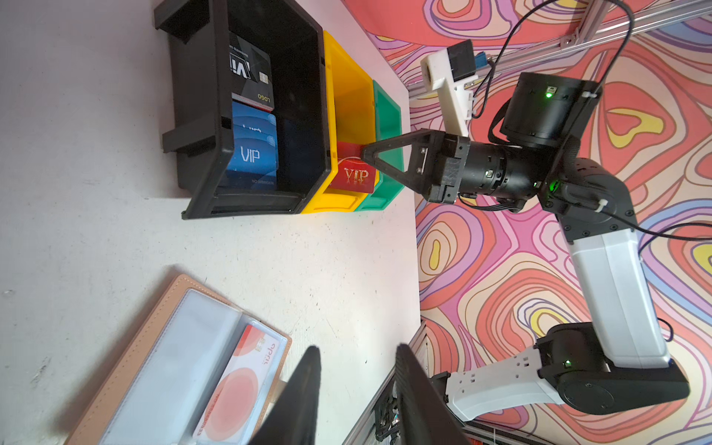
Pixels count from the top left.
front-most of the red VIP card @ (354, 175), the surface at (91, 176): The surface at (91, 176).
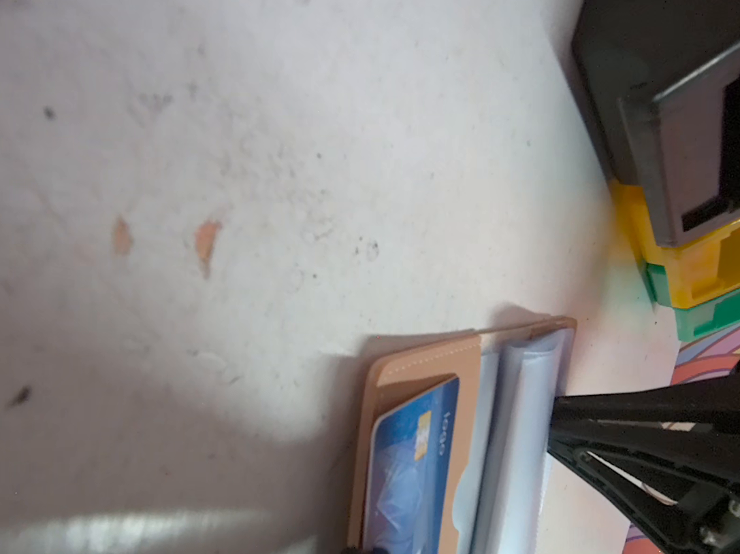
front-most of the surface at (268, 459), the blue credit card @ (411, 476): The surface at (268, 459).
